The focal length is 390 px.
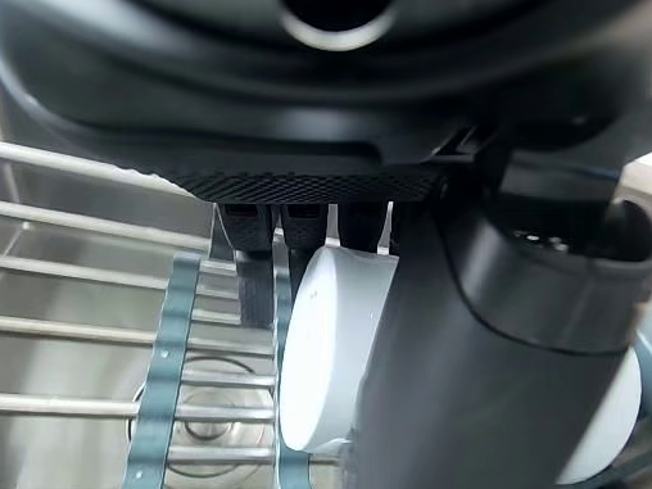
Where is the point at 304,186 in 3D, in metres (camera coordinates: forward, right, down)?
(0.083, -0.004, -0.012)

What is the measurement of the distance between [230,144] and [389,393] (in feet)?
0.167

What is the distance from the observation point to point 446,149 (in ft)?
0.205

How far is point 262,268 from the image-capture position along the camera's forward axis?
0.466ft

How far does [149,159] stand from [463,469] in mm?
72

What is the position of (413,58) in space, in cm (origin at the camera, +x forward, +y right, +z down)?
(5.2, 1.1, -2.4)

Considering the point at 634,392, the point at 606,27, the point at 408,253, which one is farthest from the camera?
the point at 634,392

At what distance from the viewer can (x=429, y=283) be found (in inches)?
2.42

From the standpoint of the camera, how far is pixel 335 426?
0.089m

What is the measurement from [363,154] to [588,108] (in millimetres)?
31

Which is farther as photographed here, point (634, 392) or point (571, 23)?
point (634, 392)

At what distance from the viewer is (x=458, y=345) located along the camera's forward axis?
5.7 centimetres

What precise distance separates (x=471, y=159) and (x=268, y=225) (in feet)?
0.255

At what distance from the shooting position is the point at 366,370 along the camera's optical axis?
3.14 inches

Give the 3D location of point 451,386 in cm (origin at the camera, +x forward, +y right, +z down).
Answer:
(6.0, 2.0, 2.3)

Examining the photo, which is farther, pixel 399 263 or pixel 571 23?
pixel 399 263

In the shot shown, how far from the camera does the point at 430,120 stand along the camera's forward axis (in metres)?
0.057

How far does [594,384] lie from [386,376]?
32 millimetres

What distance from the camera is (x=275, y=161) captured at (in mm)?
65

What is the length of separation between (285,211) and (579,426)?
0.094 m

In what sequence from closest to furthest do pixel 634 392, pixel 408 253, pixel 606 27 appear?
pixel 606 27 < pixel 408 253 < pixel 634 392

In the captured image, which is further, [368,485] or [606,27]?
[368,485]

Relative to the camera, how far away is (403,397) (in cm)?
6.6
